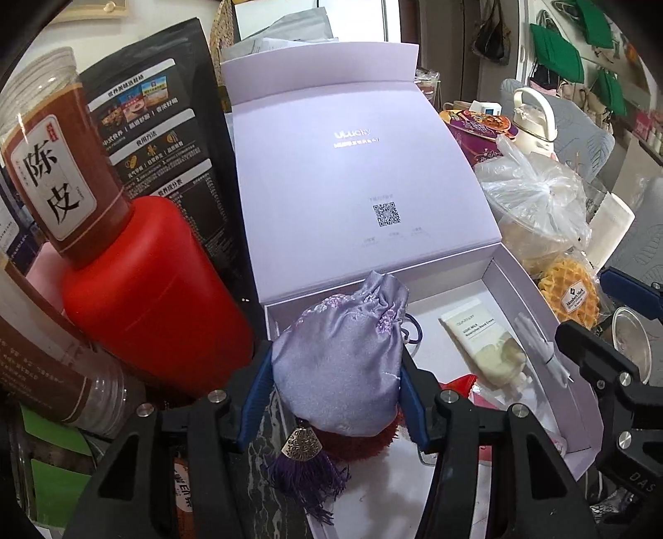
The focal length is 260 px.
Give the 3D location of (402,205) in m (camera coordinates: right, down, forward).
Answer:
(0.059, -0.062, 0.196)

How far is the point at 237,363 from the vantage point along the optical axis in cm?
18.8

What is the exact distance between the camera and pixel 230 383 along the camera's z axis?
0.084 m

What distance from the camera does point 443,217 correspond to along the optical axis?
196 mm

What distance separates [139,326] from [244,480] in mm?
145

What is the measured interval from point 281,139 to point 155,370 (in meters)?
0.212

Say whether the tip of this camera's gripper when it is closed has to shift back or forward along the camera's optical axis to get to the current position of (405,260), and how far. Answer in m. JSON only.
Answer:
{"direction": "forward", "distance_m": 0.057}

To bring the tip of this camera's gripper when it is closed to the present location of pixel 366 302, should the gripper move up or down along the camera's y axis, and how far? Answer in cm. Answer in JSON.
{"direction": "up", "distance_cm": 2.5}

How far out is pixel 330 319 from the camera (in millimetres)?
102

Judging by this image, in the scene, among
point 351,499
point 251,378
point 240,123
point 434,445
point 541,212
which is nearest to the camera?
point 434,445

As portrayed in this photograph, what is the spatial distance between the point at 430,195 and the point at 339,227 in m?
0.087

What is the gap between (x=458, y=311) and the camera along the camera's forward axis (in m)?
0.220

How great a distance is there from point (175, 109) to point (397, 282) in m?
0.203

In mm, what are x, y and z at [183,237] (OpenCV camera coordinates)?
(-82, -24, 124)

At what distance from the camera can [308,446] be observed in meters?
0.090

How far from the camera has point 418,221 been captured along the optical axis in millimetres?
194

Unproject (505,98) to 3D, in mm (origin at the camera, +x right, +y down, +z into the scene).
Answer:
(530, -550, 476)

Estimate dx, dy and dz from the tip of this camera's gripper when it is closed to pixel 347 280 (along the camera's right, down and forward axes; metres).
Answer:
(0.013, -0.035, 0.054)

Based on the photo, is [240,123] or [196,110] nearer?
[196,110]

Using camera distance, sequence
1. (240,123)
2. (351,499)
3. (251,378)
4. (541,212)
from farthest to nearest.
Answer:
(240,123), (541,212), (351,499), (251,378)

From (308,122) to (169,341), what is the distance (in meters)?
0.218

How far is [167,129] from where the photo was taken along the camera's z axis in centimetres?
14.2

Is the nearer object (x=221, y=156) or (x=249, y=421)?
(x=249, y=421)

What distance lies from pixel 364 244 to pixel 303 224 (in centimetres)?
4.9

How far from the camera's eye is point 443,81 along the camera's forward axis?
7.055ft

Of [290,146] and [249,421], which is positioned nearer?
[249,421]

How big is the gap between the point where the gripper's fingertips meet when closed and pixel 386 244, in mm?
96
